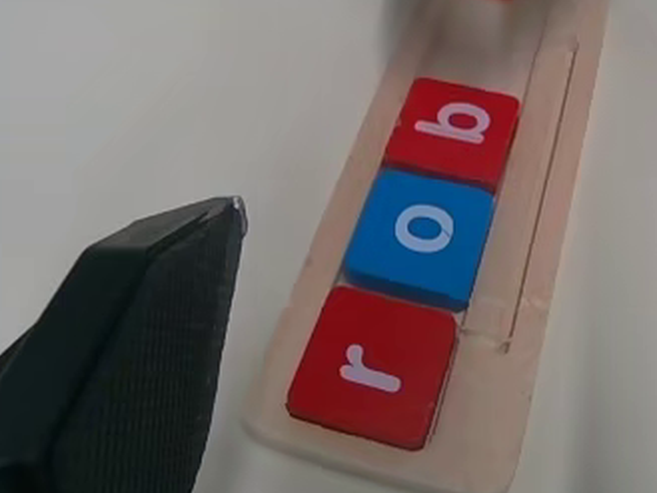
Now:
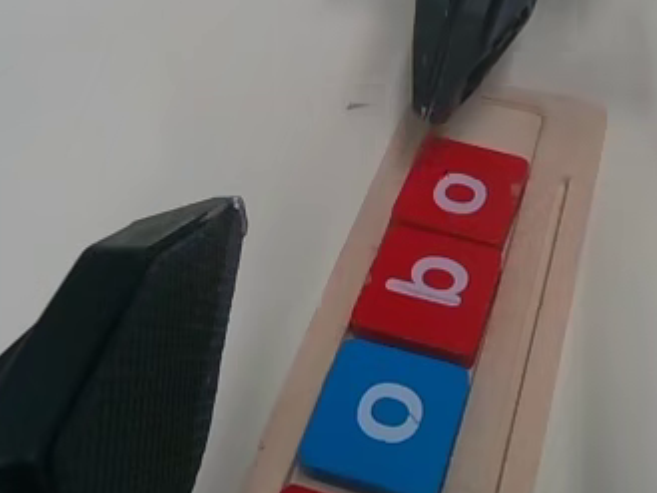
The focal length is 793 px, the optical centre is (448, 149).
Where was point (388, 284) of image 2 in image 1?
[417, 125]
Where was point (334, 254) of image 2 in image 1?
[371, 106]
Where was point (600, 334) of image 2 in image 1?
[612, 176]
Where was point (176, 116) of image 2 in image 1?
out of view
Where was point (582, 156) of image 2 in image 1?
[598, 26]
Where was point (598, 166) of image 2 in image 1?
[612, 35]
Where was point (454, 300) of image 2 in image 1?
[482, 140]
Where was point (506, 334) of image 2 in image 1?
[528, 172]
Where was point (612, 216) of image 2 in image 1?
[624, 79]
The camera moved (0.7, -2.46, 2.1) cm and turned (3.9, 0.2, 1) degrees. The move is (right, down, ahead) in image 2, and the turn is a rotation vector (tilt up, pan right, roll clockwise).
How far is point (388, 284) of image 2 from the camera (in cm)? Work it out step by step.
Same point in image 1: (417, 125)
Lens distortion: small
With the camera's turn undone = (417, 125) rotated by (-3.9, -0.2, -1) degrees = (414, 180)
Shift in y = 180 - 284 = -104 px
Pixels from centre = 180 - 149 = 31 px
Depth = (focal length * move down - pixels from centre * move ahead) / shift = (793 * (-2.46) - 31 * 2.1) / (-104) = (-1950.78 - 65.1) / (-104) = -2015.88 / (-104) = 19.4 cm
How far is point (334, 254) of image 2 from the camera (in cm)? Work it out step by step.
Same point in image 1: (371, 106)
Lens distortion: small
With the camera's turn undone = (371, 106) rotated by (-3.9, -0.2, -1) degrees = (368, 161)
Shift in y = 161 - 254 = -93 px
Pixels from centre = 161 - 149 = 12 px
Depth = (focal length * move down - pixels from centre * move ahead) / shift = (793 * (-2.46) - 12 * 2.1) / (-93) = (-1950.78 - 25.2) / (-93) = -1975.98 / (-93) = 21.2 cm
